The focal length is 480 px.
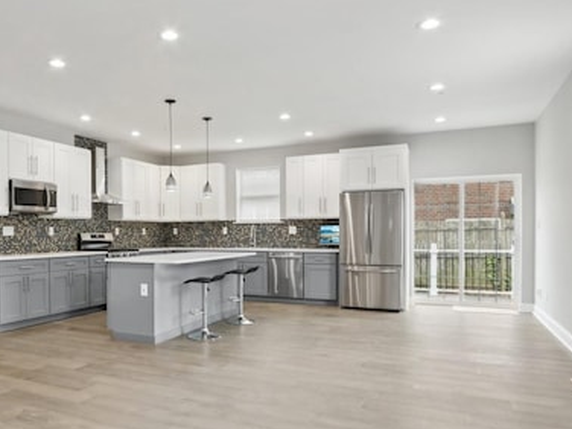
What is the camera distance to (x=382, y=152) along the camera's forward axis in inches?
305

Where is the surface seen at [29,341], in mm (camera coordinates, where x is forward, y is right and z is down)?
(4817, -2798, 1386)

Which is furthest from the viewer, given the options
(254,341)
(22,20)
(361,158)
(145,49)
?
(361,158)

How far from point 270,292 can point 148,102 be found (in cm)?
389

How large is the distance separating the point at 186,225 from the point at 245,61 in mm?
5475

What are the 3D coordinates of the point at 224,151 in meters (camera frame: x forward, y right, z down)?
(9.11, -1.21, -1.20)

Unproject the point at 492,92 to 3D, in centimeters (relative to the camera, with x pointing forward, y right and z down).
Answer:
(594, 230, -138)

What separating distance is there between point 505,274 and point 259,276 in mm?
3831

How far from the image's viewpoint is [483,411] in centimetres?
328

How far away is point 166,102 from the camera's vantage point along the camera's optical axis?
5.73 meters

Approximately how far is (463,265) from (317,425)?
5.81 metres

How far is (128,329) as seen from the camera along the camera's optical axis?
16.4 ft

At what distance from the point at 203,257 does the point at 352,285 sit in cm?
284

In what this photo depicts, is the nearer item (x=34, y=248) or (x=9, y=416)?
(x=9, y=416)

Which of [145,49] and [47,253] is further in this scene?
[47,253]

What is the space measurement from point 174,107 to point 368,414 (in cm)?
433

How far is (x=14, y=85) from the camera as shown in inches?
191

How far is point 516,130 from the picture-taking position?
25.5 ft

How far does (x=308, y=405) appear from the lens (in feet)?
10.6

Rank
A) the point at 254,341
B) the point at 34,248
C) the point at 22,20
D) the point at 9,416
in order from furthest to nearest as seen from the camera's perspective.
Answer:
the point at 34,248
the point at 254,341
the point at 22,20
the point at 9,416

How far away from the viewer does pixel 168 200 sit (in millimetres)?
8918

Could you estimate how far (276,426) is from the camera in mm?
2856

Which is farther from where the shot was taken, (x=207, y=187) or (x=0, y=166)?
(x=207, y=187)
